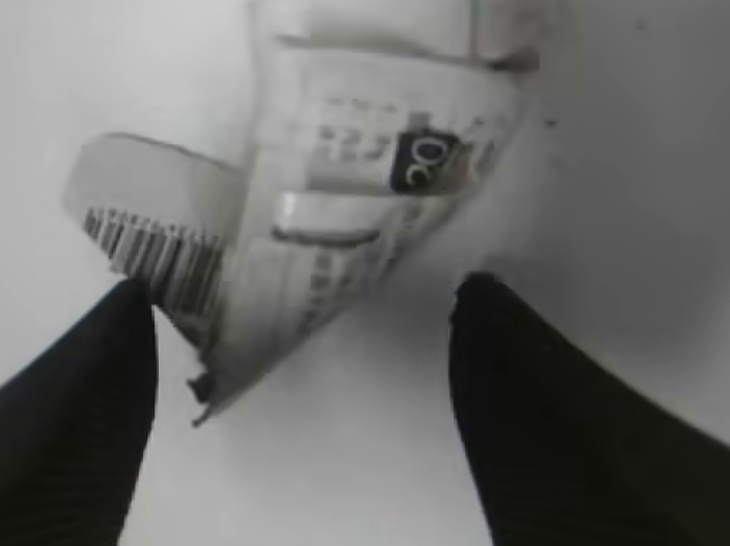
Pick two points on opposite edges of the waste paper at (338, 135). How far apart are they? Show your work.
Real span ≈ 4.3 cm
Opposite edges: (253, 52), (434, 228)
Span in the image = √((434 − 253)² + (228 − 52)²) = 252 px
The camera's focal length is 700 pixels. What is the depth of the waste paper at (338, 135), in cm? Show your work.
Depth = focal length × real span ÷ span in the image = 700 × 4.3 ÷ 252 = 11.9 cm
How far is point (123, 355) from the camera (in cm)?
10.0
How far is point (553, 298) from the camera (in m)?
0.12
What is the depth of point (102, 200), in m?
0.13
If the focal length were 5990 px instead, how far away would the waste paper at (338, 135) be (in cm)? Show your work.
Depth = focal length × real span ÷ span in the image = 5990 × 4.3 ÷ 252 = 102.2 cm
